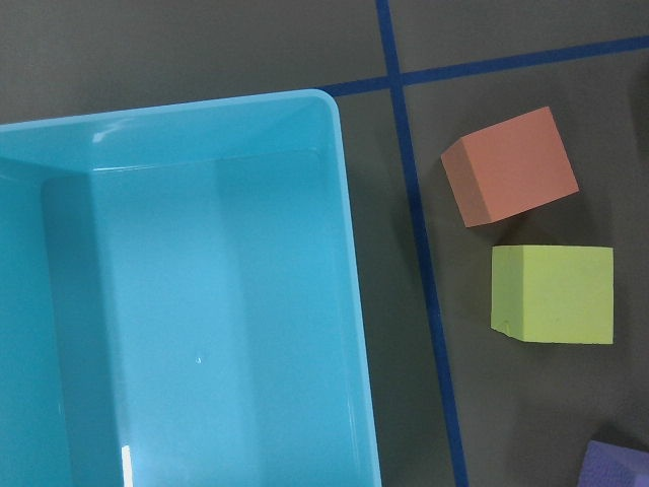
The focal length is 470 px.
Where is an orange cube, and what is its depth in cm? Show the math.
Position in the image: (508, 167)
Edge pixels: (492, 126), (523, 210)
Apparent size = sqrt((523 - 492)**2 + (210 - 126)**2) = 90 px
Physical size ~ 6.0 cm
Distance from the camera = focal length * physical size / apparent size = 470 * 6.0 / 90 = 31.3 cm
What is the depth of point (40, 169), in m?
0.34
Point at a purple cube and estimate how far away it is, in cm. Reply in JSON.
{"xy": [611, 466], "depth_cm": 33.5}
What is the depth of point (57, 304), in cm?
36.5
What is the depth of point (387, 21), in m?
0.37
